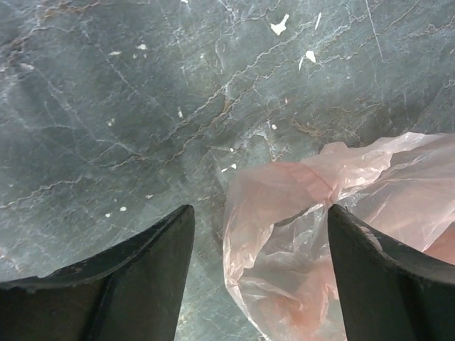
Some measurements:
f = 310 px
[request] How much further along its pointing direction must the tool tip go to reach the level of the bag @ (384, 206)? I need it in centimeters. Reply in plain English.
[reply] The remaining forward travel before the fingers are even with the bag @ (384, 206) is 1.9cm.
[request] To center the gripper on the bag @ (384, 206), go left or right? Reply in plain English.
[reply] To bring the tool in line with the bag @ (384, 206), nudge it right.
